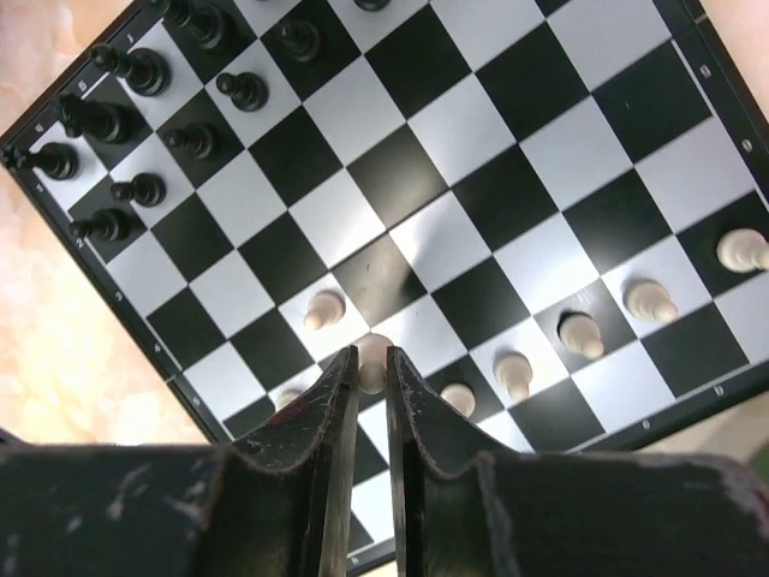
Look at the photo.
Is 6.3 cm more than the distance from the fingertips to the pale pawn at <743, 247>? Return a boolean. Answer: False
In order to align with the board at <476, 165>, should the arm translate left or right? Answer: right
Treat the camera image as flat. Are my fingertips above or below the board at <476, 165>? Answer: Below
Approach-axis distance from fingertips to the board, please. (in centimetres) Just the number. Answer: 8.0
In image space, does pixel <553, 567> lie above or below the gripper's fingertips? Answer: Below
